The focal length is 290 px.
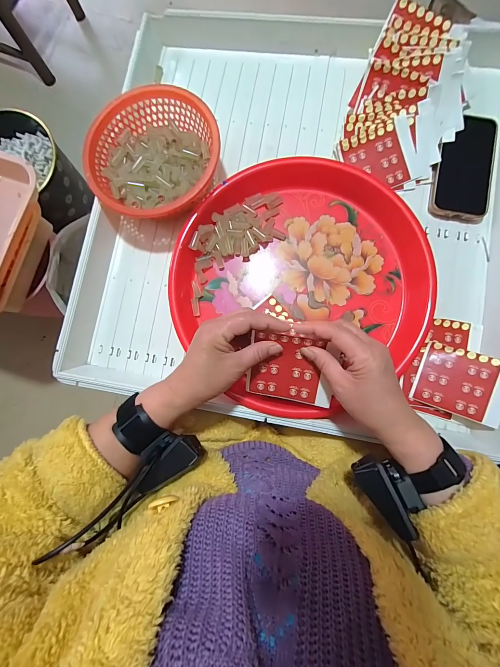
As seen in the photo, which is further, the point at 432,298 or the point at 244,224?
the point at 244,224

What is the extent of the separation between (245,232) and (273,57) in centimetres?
30.8

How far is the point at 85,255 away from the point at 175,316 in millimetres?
161

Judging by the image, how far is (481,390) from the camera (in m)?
0.353

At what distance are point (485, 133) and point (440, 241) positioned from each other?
166 millimetres

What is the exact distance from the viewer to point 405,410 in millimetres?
271

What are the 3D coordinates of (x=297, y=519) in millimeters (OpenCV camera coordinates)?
(38, 150, 234)

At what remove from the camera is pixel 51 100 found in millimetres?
1101

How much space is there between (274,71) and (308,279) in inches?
13.37

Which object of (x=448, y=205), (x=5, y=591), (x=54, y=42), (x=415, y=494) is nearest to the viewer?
(x=5, y=591)

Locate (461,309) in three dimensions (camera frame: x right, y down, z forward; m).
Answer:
(0.295, -0.033, 0.405)

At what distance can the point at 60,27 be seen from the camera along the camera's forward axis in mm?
1015

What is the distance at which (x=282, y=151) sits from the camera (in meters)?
0.434

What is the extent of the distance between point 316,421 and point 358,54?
0.549 metres

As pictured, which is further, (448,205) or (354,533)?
(448,205)

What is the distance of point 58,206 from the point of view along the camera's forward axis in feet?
2.387

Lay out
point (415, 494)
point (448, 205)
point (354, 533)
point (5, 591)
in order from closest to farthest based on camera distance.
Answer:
point (5, 591)
point (354, 533)
point (415, 494)
point (448, 205)

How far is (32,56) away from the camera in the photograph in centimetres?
89.9

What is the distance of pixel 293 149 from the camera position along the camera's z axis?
0.433 meters

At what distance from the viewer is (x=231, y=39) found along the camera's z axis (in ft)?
1.539

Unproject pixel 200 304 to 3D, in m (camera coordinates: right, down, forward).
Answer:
(-0.070, -0.040, 0.409)

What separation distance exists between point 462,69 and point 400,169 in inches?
5.50

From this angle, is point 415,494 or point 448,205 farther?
point 448,205
